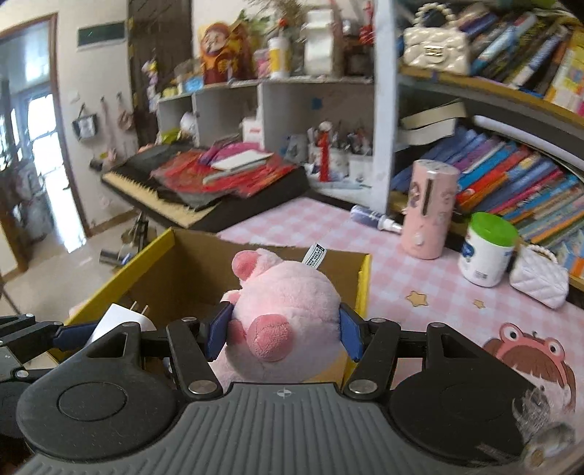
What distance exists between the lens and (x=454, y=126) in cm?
42.9

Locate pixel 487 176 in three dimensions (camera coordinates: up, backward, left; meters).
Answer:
(0.137, -0.437, -0.428)

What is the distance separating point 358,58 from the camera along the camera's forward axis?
53.0 cm

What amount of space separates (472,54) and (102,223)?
2817 millimetres

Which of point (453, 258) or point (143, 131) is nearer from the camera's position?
point (453, 258)

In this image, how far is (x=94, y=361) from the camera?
56mm

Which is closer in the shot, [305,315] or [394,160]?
[305,315]

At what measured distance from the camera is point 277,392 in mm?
55

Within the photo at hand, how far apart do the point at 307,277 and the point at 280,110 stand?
2.673ft

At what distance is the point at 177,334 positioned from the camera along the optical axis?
0.085 meters

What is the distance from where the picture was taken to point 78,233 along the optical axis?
2.169 metres

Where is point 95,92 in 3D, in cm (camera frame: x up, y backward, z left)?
(132.5, -172.3, 165.2)

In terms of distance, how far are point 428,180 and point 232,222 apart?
40.2 cm

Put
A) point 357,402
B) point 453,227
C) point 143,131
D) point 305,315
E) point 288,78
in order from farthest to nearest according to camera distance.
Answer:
1. point 143,131
2. point 288,78
3. point 453,227
4. point 305,315
5. point 357,402

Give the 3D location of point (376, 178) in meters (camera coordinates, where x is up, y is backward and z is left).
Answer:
(0.135, -0.540, -0.198)

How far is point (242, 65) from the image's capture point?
0.784 metres

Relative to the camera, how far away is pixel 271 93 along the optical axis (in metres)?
0.762

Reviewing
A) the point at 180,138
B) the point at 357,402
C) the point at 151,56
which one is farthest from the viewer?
the point at 151,56

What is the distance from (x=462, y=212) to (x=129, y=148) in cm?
262.9

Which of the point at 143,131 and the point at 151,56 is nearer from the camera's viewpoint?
the point at 151,56

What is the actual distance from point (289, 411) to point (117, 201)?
108.46 inches

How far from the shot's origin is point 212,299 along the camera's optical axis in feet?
1.189

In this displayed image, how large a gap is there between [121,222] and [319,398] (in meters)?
2.792
